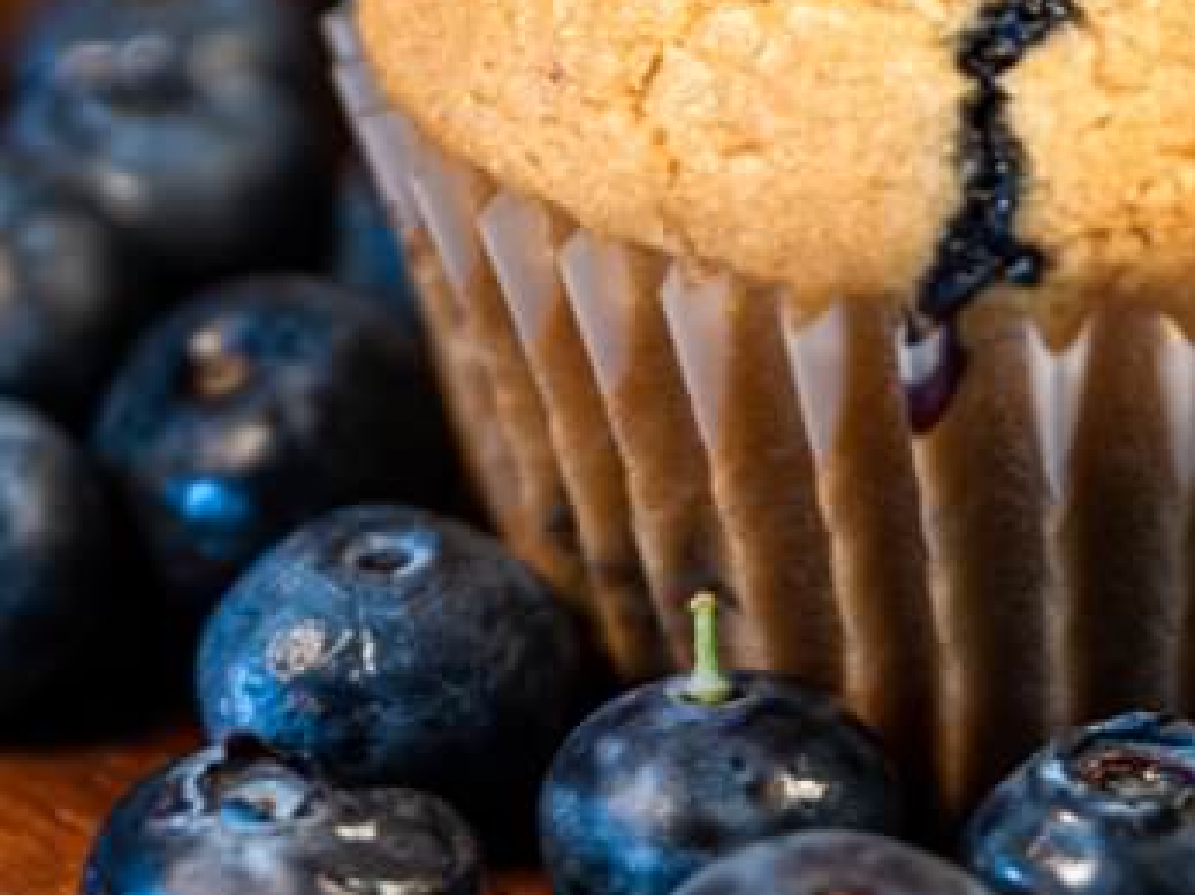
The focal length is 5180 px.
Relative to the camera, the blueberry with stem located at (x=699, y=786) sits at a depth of 216 mm.
